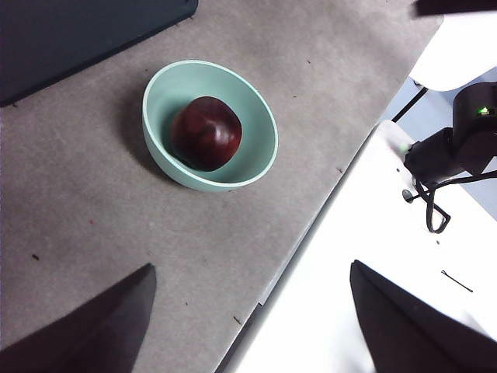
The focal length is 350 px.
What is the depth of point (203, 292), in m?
0.292
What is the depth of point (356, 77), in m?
0.518
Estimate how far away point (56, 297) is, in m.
0.242
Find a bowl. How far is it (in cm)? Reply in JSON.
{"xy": [167, 93], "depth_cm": 31.4}
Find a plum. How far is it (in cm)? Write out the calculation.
Pixel: (206, 131)
Opposite edges: (182, 109), (231, 157)
Apparent span = √((231 - 182)² + (157 - 109)²) = 69 px
Actual span ≈ 5.7 cm
Distance = focal length · actual span / apparent span = 350 · 5.7 / 69 = 28.9 cm
